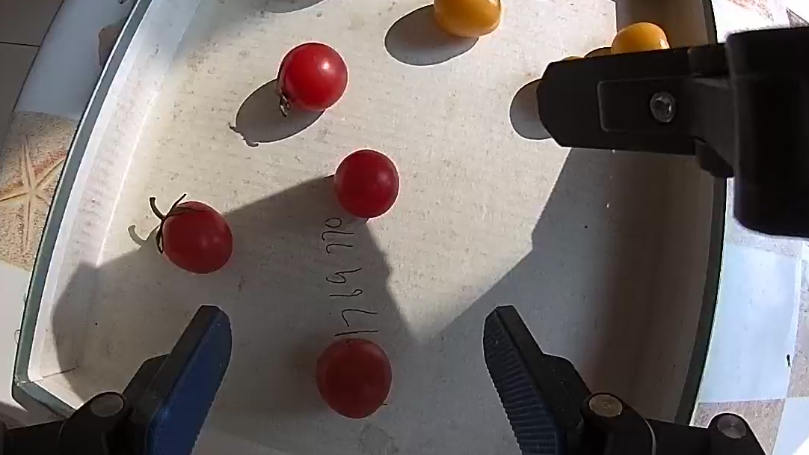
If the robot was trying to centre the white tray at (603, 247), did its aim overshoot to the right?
no

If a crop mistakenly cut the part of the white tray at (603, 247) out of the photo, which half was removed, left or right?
right

